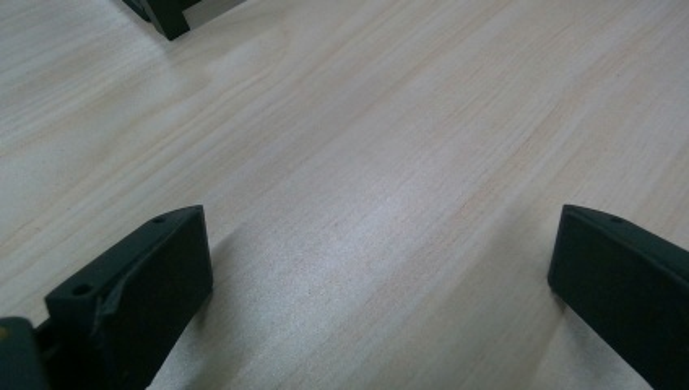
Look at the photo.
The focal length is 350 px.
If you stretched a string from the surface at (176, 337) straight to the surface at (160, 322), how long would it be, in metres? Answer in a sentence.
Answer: The real-world distance between the surface at (176, 337) and the surface at (160, 322) is approximately 0.008 m.
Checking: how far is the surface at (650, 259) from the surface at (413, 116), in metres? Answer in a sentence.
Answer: The distance from the surface at (650, 259) to the surface at (413, 116) is 0.081 m.
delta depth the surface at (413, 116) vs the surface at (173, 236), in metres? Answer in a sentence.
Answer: The difference in camera distance, the surface at (413, 116) minus the surface at (173, 236), is 0.059 m.
